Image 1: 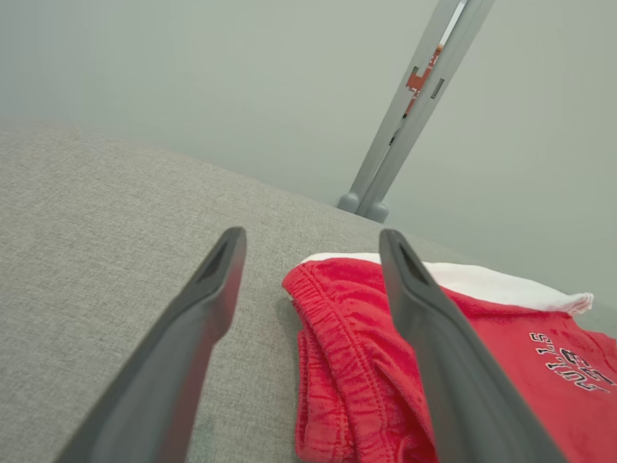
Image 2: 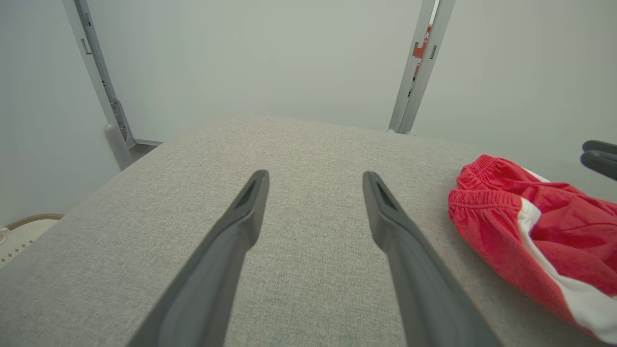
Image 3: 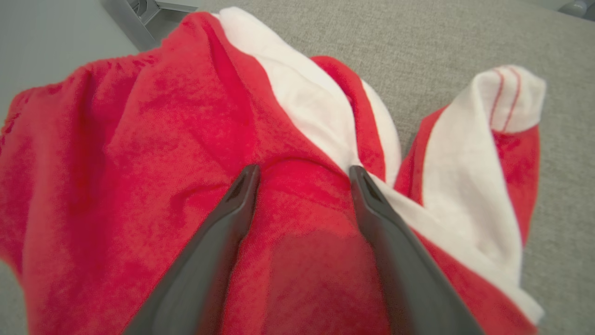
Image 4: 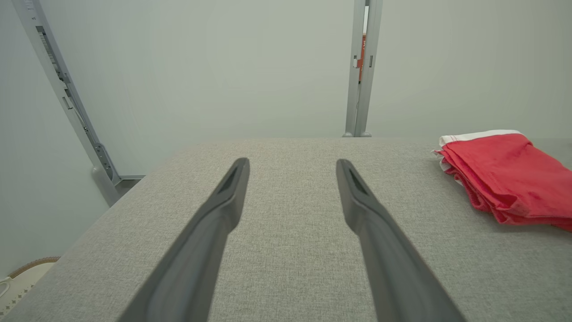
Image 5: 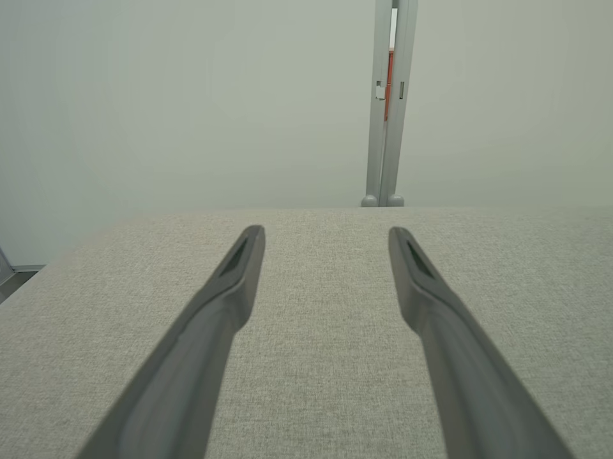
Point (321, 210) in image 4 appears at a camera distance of 10.8 inches.
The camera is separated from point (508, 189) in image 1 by 26.3 inches.
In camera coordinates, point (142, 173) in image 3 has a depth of 4.1 inches.
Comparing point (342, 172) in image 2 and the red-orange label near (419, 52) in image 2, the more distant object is the red-orange label near (419, 52) in image 2.
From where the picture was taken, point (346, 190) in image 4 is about 3.5 inches away.
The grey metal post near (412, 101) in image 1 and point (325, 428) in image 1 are 22.4 inches apart.
